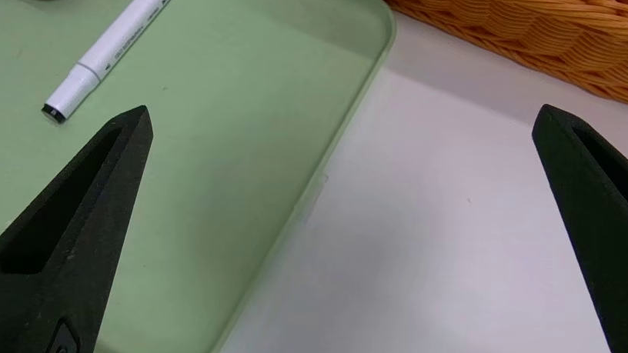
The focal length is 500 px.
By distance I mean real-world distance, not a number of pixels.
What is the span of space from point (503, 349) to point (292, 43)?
0.704ft

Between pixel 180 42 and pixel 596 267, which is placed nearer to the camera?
pixel 596 267

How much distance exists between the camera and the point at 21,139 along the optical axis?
11.62 inches

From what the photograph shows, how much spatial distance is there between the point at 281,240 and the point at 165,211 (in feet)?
0.223

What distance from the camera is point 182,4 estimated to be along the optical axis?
1.099 feet

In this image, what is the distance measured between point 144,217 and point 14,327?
0.723ft

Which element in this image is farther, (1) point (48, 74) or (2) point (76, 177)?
(1) point (48, 74)

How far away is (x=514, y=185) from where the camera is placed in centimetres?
28.8

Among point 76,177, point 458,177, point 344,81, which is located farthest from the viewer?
point 344,81

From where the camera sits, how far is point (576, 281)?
26.7 centimetres

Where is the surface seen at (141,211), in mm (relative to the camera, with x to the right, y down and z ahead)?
(-97, 19, 279)

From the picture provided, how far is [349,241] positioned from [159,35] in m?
0.185

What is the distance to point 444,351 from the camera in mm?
253

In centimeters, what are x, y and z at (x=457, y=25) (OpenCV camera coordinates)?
(9.2, -9.7, 31.6)

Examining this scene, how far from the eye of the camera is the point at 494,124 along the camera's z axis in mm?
303

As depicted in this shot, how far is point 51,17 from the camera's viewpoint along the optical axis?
0.331 m

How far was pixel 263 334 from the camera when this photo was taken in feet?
0.839

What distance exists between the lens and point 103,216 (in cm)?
9.0

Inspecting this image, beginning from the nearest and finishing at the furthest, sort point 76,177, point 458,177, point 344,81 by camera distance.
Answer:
point 76,177 < point 458,177 < point 344,81

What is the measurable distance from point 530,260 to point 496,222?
0.025m

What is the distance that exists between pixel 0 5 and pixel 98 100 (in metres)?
0.115

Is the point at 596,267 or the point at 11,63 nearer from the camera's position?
the point at 596,267

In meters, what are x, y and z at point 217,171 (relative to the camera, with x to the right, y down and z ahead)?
(-0.056, -0.003, 0.288)
